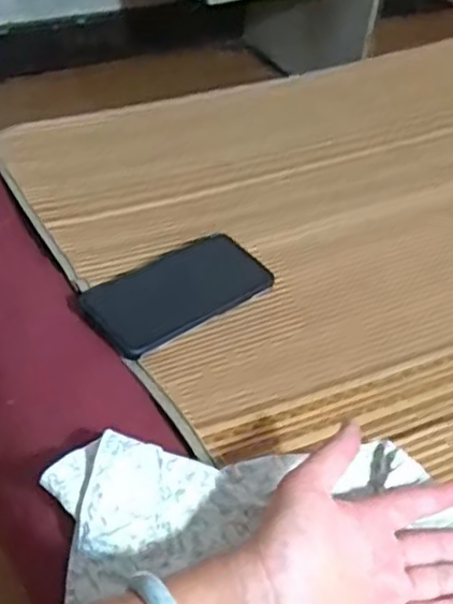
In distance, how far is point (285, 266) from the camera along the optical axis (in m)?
0.673

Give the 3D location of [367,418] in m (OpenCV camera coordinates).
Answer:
(0.101, 0.084, 0.537)

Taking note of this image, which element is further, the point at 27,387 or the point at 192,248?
the point at 192,248

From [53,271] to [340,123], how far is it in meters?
0.393

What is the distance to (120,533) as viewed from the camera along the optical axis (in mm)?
438

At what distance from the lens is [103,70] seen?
2038 mm

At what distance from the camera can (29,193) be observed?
72.3 centimetres

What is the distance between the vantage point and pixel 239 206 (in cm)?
73.4

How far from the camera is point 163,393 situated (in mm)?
545

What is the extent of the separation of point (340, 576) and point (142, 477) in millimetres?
138

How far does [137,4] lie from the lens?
1.853 m

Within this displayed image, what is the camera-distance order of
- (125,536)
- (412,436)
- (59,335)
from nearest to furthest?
(125,536) → (412,436) → (59,335)

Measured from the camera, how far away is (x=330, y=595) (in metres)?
0.381

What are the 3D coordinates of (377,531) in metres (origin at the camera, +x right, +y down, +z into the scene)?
(0.086, 0.131, 0.423)

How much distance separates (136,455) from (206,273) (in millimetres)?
215

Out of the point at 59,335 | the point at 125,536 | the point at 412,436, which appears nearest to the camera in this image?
the point at 125,536

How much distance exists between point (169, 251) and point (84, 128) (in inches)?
9.41

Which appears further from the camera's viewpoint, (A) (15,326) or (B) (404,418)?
(A) (15,326)

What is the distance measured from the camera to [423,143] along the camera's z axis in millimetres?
856

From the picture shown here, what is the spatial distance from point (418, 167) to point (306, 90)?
0.595 feet

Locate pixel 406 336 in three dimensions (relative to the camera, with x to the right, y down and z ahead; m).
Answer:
(0.144, 0.029, 0.613)

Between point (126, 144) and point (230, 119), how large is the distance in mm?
121

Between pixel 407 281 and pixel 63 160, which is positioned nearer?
pixel 407 281
